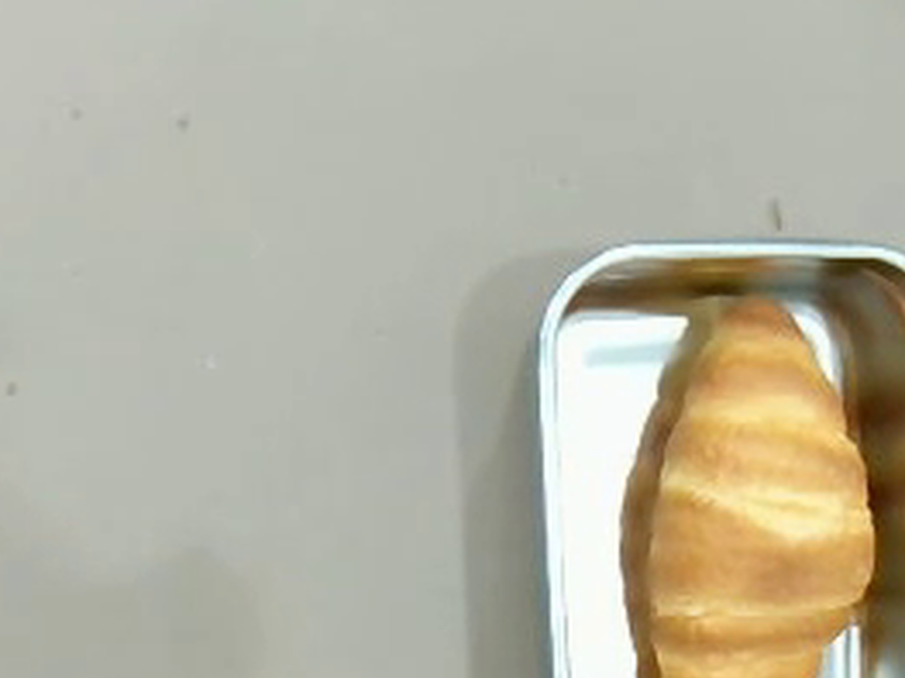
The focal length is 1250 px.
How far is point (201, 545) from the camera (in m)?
0.371
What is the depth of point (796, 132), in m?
0.384
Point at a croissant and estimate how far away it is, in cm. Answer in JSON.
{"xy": [748, 531], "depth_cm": 34.6}
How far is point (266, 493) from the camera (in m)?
0.372
